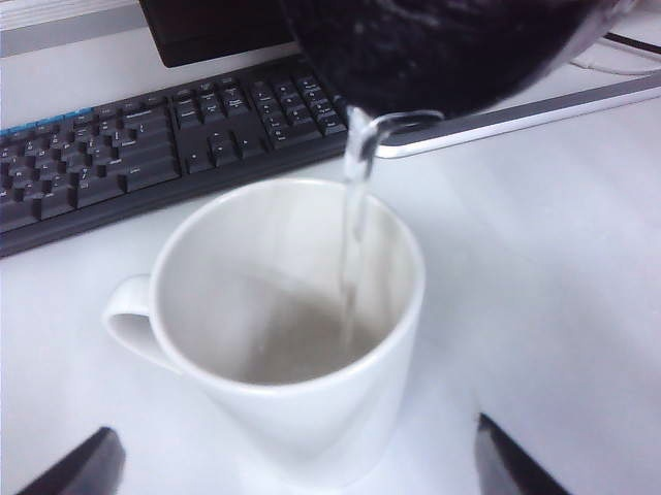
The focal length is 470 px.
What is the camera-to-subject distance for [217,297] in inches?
7.15

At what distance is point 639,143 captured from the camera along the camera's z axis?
0.351 metres

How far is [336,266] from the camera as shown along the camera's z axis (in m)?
0.196

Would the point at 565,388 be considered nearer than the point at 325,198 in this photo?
No

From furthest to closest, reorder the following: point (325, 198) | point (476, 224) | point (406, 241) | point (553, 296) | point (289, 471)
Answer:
point (476, 224) > point (553, 296) > point (289, 471) > point (325, 198) > point (406, 241)

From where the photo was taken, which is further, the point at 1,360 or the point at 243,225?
the point at 1,360

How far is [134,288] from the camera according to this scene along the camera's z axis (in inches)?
6.83

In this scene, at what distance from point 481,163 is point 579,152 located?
0.073 metres

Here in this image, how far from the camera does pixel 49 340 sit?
0.923ft

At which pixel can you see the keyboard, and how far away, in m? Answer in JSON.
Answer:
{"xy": [156, 134], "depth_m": 0.362}

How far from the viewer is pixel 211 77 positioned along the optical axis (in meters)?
0.411

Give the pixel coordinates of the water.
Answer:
[353, 216]

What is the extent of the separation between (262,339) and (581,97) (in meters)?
0.328

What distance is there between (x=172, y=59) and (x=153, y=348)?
207 mm

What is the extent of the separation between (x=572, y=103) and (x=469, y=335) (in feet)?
0.761

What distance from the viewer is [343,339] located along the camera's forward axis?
0.241m

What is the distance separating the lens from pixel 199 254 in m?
0.164

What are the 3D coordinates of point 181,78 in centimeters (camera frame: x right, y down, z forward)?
(-14.0, -15.1, 41.8)

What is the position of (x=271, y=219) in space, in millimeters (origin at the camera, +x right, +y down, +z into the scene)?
(-26, -11, 178)
